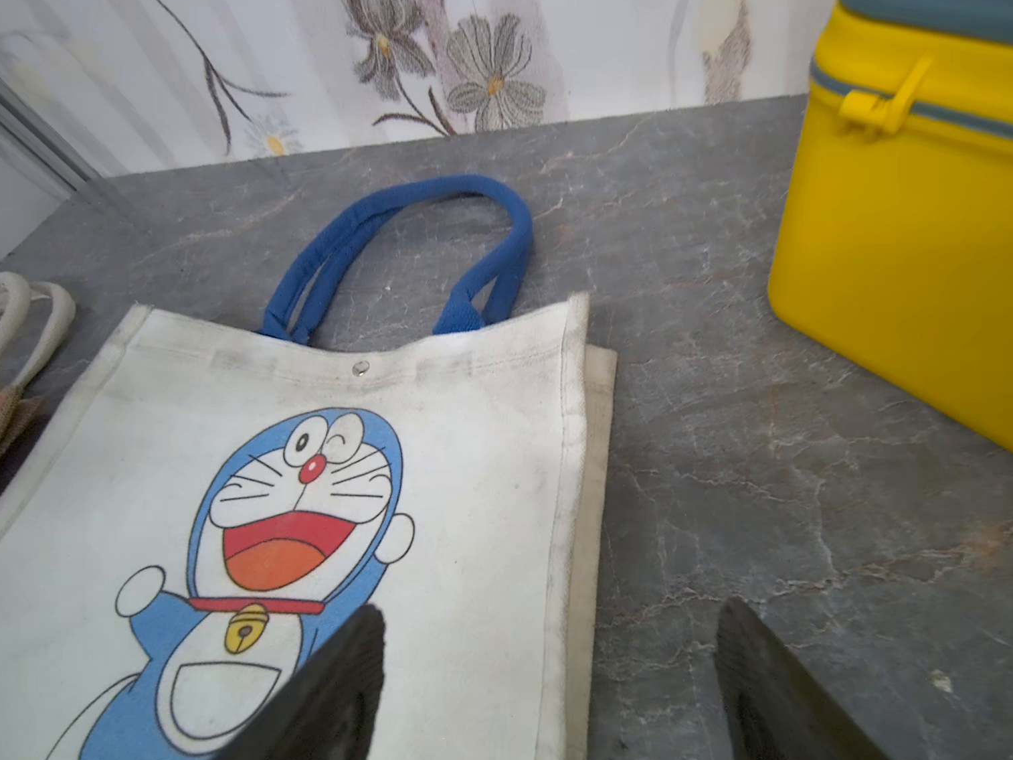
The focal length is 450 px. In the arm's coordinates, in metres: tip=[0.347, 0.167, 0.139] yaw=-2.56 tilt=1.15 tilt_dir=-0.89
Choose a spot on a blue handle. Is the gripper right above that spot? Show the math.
Blue handle: at (324, 260)
Going straight down, the gripper lands at: (608, 699)
Offset right in the image ≈ -0.206 m
Offset up in the image ≈ 0.282 m
Image right, in the arm's axes = (cos(yaw), sin(yaw)) = (cos(-2.56), sin(-2.56)) = (-0.836, -0.549)
Image up, in the arm's axes = (-sin(yaw), cos(yaw)) = (0.549, -0.836)
Move = offset right × image right + offset up × image up = -0.206 × (-0.836, -0.549) + 0.282 × (0.549, -0.836) = (0.327, -0.123) m
New position = tip + move = (0.347, 0.167) + (0.327, -0.123) = (0.674, 0.044) m
Length of the move = √(0.327² + (-0.123)²) = 0.349 m
Lined up (within 0.02 m)? 0.349 ≥ 0.02, so no
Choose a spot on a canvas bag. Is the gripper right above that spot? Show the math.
Canvas bag: at (453, 430)
Going straight down, the gripper lands at: (608, 699)
Offset right in the image ≈ -0.072 m
Offset up in the image ≈ 0.114 m
Image right, in the arm's axes = (cos(yaw), sin(yaw)) = (cos(-2.56), sin(-2.56)) = (-0.836, -0.549)
Image up, in the arm's axes = (-sin(yaw), cos(yaw)) = (0.549, -0.836)
Move = offset right × image right + offset up × image up = -0.072 × (-0.836, -0.549) + 0.114 × (0.549, -0.836) = (0.123, -0.056) m
New position = tip + move = (0.347, 0.167) + (0.123, -0.056) = (0.470, 0.111) m
Length of the move = √(0.123² + (-0.056)²) = 0.135 m
Lined up (within 0.02 m)? 0.135 ≥ 0.02, so no
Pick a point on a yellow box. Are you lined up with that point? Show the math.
Yellow box: at (975, 260)
Going straight down, the gripper lands at: (608, 699)
Offset right in the image ≈ 0.153 m
Offset up in the image ≈ 0.115 m
Image right, in the arm's axes = (cos(yaw), sin(yaw)) = (cos(-2.56), sin(-2.56)) = (-0.836, -0.549)
Image up, in the arm's axes = (-sin(yaw), cos(yaw)) = (0.549, -0.836)
Move = offset right × image right + offset up × image up = 0.153 × (-0.836, -0.549) + 0.115 × (0.549, -0.836) = (-0.065, -0.180) m
New position = tip + move = (0.347, 0.167) + (-0.065, -0.180) = (0.282, -0.013) m
Length of the move = √((-0.065)² + (-0.180)²) = 0.191 m
Lined up (within 0.02 m)? 0.191 ≥ 0.02, so no
